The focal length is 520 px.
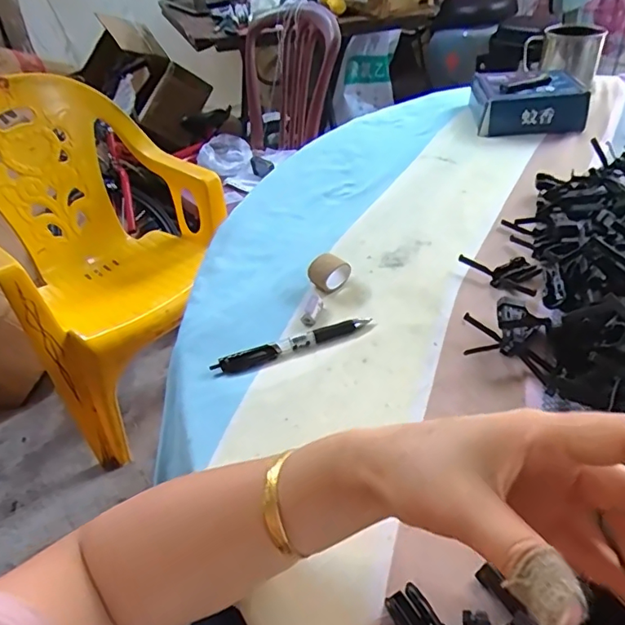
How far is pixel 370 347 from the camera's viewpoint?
0.456 metres

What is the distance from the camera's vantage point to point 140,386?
5.380ft

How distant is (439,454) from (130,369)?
155.4cm

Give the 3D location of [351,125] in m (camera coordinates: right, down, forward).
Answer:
(0.063, -0.307, 0.856)

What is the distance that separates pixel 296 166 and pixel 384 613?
1.979 ft

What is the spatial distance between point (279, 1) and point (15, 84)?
94.5 cm

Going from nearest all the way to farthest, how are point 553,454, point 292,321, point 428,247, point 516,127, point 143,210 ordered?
point 553,454, point 292,321, point 428,247, point 516,127, point 143,210

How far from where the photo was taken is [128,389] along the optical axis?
5.287 feet

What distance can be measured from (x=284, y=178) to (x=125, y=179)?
147.7 cm

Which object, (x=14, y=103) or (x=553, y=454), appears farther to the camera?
(x=14, y=103)

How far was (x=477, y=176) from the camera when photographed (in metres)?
0.684

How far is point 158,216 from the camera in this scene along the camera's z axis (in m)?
2.223

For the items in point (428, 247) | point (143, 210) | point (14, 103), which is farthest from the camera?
point (143, 210)

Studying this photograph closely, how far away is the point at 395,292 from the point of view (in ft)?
1.681

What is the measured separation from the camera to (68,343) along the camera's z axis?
119.3 centimetres

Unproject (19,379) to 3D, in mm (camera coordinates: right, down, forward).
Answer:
(-912, 210, 1630)

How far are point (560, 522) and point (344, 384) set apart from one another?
0.220 metres

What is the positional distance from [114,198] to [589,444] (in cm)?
210.0

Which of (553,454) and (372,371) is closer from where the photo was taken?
(553,454)

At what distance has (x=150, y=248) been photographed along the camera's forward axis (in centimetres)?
154.0

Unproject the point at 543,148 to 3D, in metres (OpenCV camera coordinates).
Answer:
(0.322, -0.228, 0.728)

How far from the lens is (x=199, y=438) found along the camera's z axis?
408 millimetres

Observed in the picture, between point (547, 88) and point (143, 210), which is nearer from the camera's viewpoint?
point (547, 88)
